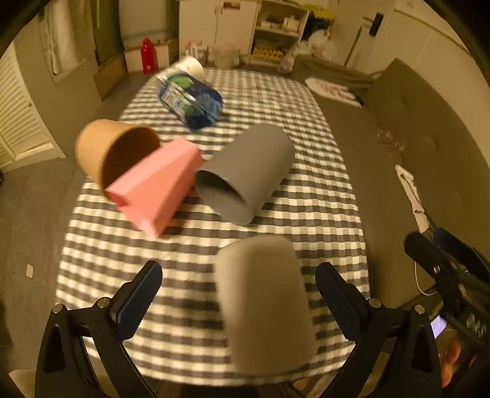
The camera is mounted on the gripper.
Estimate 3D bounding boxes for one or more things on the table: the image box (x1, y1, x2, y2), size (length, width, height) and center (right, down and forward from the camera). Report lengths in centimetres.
pink cup: [106, 136, 203, 237]; [9.5, 6.2, 6.4]; [-8.4, -1.6, 17.8] cm
gray cup: [195, 124, 295, 225]; [9.2, 7.1, 6.8]; [0.4, -3.0, 19.9] cm

